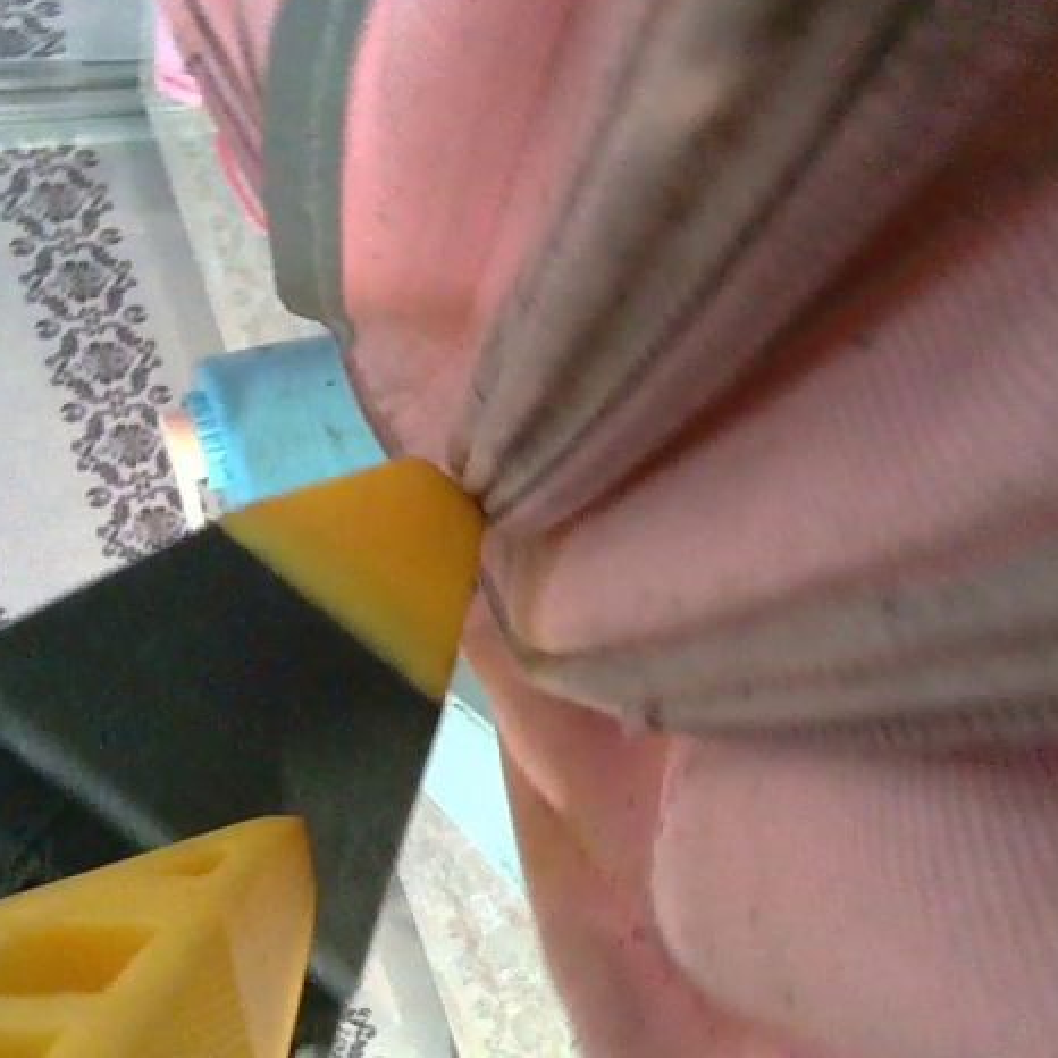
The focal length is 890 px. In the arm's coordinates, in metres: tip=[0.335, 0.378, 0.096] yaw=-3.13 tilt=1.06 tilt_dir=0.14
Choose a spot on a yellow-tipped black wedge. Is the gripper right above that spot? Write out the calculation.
Yellow-tipped black wedge: at (357, 568)
Going straight down, the gripper lands at: (1023, 614)
Gap right in the image ≈ -0.043 m
Gap up in the image ≈ 0.011 m
Image right, in the arm's axes = (cos(yaw), sin(yaw)) = (cos(-3.13), sin(-3.13)) = (-1.000, -0.012)
Image up, in the arm's axes = (-sin(yaw), cos(yaw)) = (0.012, -1.000)
Move = gap right · image right + gap up · image up = -0.043 · (-1.000, -0.012) + 0.011 · (0.012, -1.000) = (0.043, -0.010) m
New position = tip + move = (0.335, 0.378) + (0.043, -0.010) = (0.378, 0.368) m
Distance to move = √(0.043² + (-0.010)²) = 0.044 m
Lined up (within 0.02 m)? 0.044 ≥ 0.02, so no
